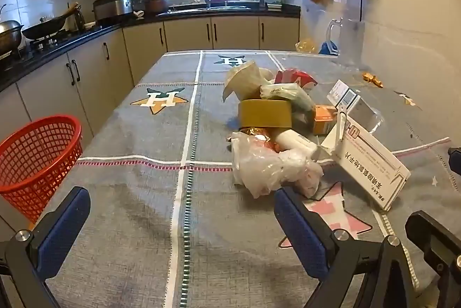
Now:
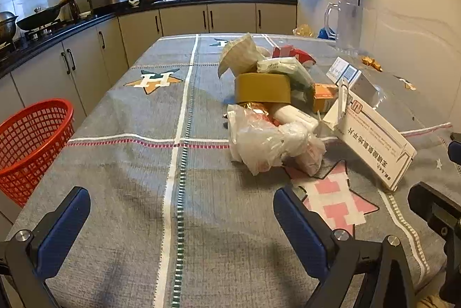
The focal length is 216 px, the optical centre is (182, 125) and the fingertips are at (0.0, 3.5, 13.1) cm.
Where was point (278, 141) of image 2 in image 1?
[278, 168]
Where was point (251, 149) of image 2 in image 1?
[252, 175]
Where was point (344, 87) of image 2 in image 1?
[343, 114]
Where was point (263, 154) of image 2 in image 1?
[263, 179]
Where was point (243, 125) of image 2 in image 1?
[246, 154]
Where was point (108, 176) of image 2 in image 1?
[117, 197]
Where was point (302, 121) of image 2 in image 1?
[302, 147]
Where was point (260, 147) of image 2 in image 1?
[261, 174]
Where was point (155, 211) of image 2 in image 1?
[163, 231]
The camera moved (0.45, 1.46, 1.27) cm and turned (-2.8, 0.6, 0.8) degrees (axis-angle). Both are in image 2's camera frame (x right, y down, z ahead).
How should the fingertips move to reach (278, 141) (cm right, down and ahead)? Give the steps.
In image 1: (278, 168)
Lens distortion: too large to triangulate
Depth by eye ~ 15.6 cm
Right of the camera ~ 7.5 cm
Down from the camera ~ 1.2 cm
From the fingertips = (right, down, depth) - fingertips = (7.5, 1.2, 15.6) - (0.0, 3.5, 13.1) = (7.5, -2.3, 2.5) cm
Between the fingers? no
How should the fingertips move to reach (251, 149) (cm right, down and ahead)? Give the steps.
In image 1: (252, 175)
Lens distortion: too large to triangulate
Depth by eye ~ 16.1 cm
Right of the camera ~ 5.3 cm
Down from the camera ~ 1.9 cm
From the fingertips = (right, down, depth) - fingertips = (5.3, 1.9, 16.1) - (0.0, 3.5, 13.1) = (5.3, -1.6, 3.0) cm
Between the fingers? no
